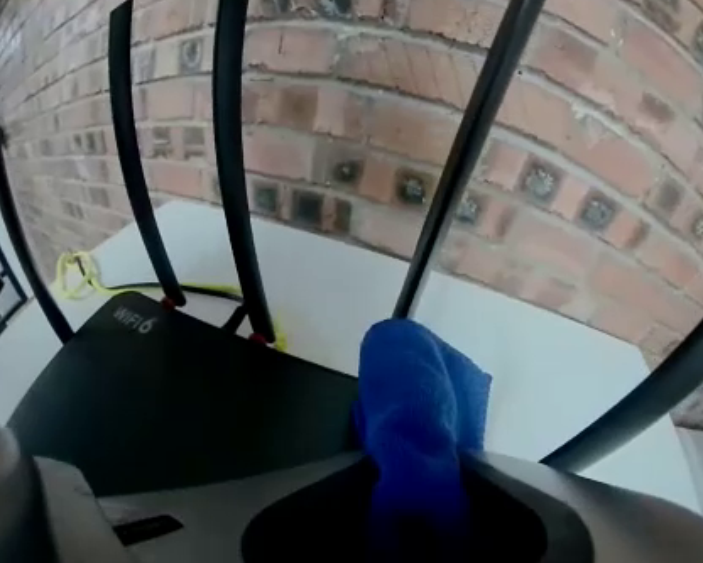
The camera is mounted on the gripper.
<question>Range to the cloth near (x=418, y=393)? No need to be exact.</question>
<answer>Approximately 9 centimeters.</answer>
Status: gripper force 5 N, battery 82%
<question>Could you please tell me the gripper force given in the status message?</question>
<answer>5 N</answer>
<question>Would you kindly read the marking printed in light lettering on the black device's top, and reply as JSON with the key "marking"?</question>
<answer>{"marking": "WiFi 6"}</answer>
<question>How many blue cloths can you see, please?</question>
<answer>Just one</answer>
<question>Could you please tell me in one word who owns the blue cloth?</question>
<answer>Unknown</answer>
